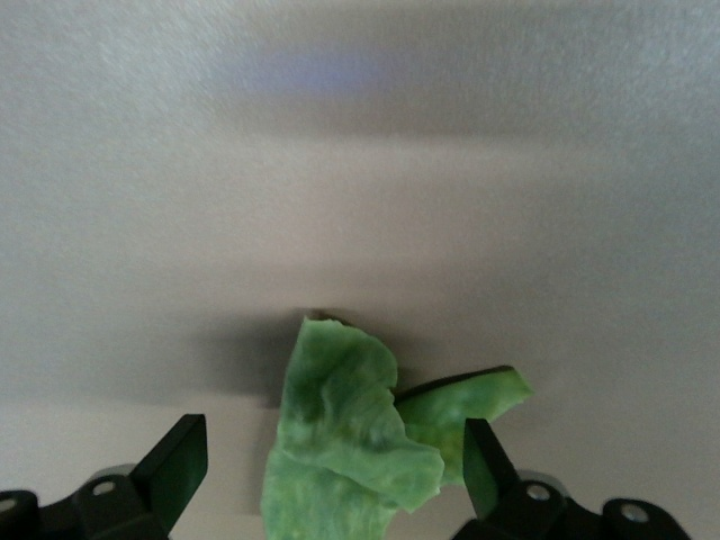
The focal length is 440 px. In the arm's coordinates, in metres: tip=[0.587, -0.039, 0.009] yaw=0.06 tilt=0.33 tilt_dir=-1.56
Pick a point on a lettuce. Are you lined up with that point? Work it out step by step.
Lettuce: at (349, 439)
Where the gripper would land: (336, 439)
Gap right in the image ≈ 0.006 m
Gap up in the image ≈ 0.009 m
Image right, in the arm's axes = (cos(yaw), sin(yaw)) = (cos(0.06), sin(0.06)) = (0.998, 0.060)
Image up, in the arm's axes = (-sin(yaw), cos(yaw)) = (-0.060, 0.998)
Move = gap right × image right + gap up × image up = 0.006 × (0.998, 0.060) + 0.009 × (-0.060, 0.998) = (0.005, 0.009) m
New position = tip + move = (0.587, -0.039) + (0.005, 0.009) = (0.592, -0.030) m
Length of the move = √(0.005² + 0.009²) = 0.010 m
Lined up (within 0.02 m)? 0.010 < 0.02, so yes
